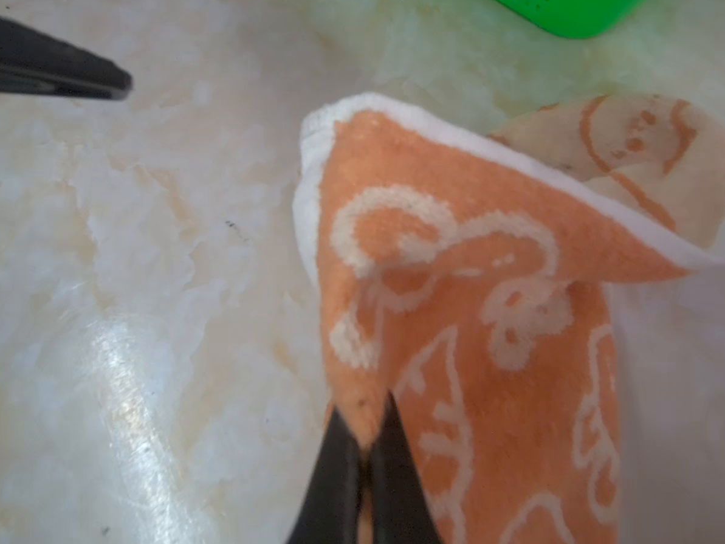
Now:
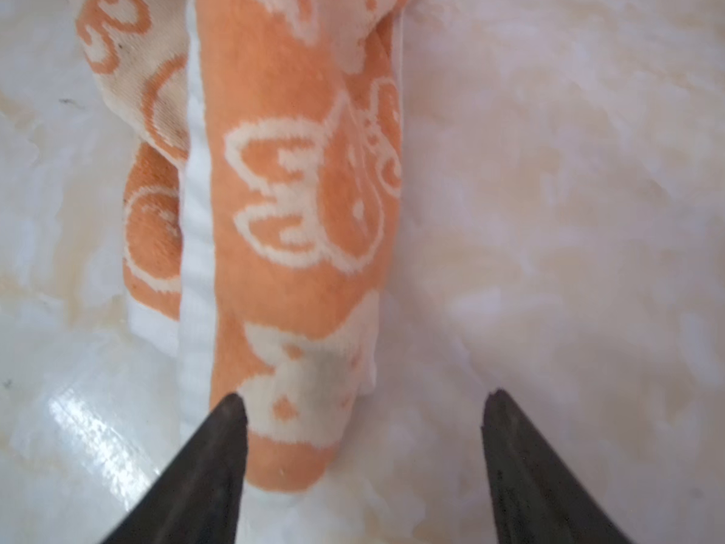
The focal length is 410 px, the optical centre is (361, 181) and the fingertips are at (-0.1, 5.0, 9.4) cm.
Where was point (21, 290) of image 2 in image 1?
[142, 426]
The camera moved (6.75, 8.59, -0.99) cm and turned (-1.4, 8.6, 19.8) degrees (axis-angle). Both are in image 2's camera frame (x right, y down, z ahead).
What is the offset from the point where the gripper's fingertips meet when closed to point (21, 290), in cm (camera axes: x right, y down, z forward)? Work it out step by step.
In image 1: (142, 426)
Lens distortion: small
With the camera's turn undone = (142, 426) rotated by (1.4, -8.6, -19.8) degrees = (167, 505)
Disparity in y = 505 - 290 = 215 px
Pixels from centre = 505 - 181 = 324 px
Depth = (focal length * move down - pixels from centre * move ahead) / disparity = (410 * 8.59 - 324 * (-0.99)) / 215 = (3521.9 - (-320.76)) / 215 = 3842.66 / 215 = 17.9 cm
Right of the camera ~ -14.9 cm
Down from the camera ~ 4.5 cm
From the fingertips = (right, down, depth) - fingertips = (-14.9, 4.5, 17.9) - (-0.1, 5.0, 9.4) = (-14.8, -0.5, 8.5) cm
Between the fingers? no
